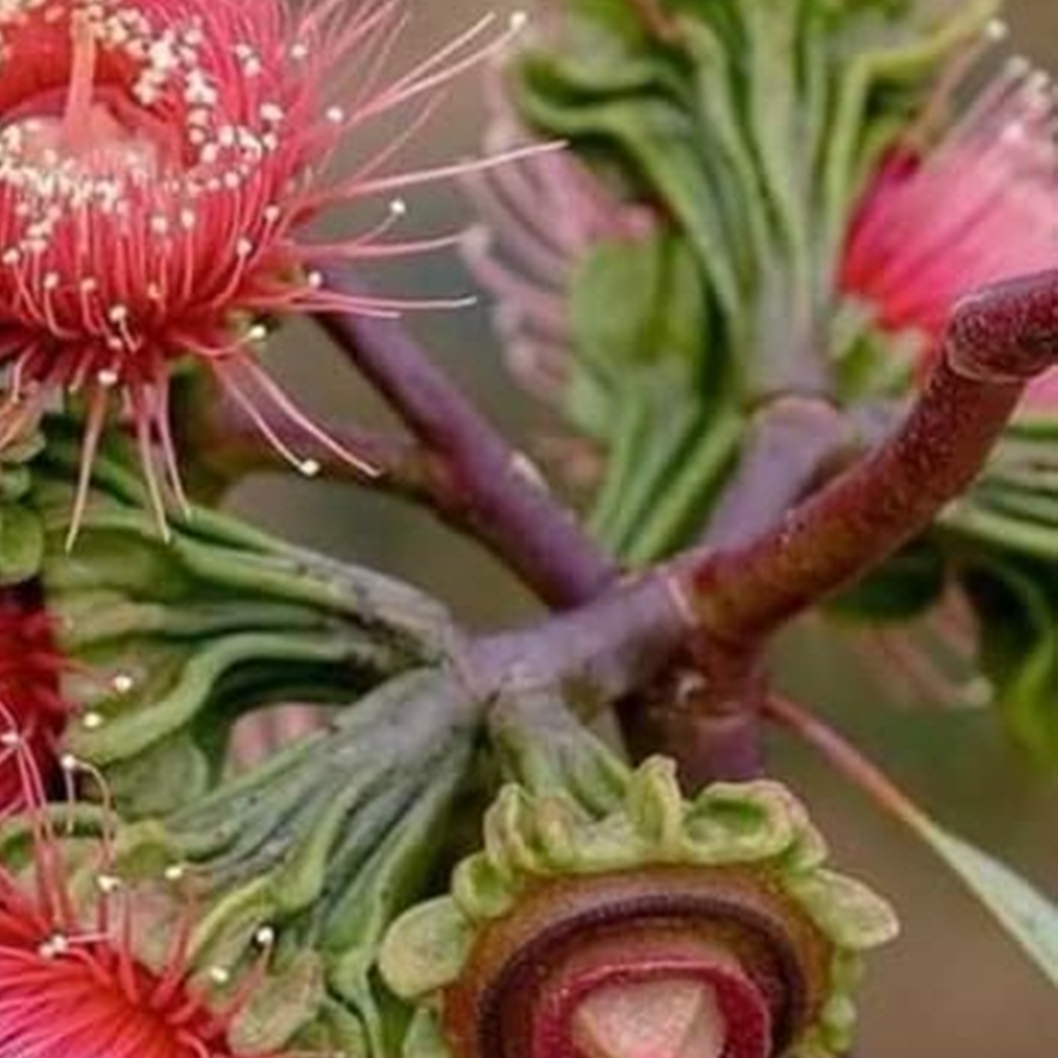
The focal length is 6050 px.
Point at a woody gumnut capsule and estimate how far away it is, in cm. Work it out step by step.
Position in the image: (633, 957)
Opposite edges: (394, 987), (891, 921)
Size in the image = sqrt((891 - 394)^2 + (987 - 921)^2) = 501 px
Real size ≈ 4.1 cm
Distance = focal length * real size / size in the image = 6050 * 4.1 / 501 = 49.5 cm
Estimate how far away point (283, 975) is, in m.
0.516
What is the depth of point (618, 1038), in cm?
49.5
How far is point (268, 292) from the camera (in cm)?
52.7
